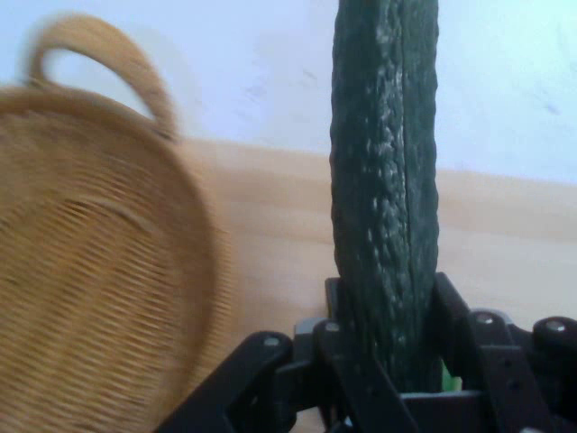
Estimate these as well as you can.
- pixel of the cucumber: x=385, y=198
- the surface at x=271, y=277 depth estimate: 38 cm.
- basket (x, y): x=90, y=271
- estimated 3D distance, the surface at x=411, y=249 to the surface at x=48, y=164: 29 cm.
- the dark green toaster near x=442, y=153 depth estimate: No dark green toaster in view.
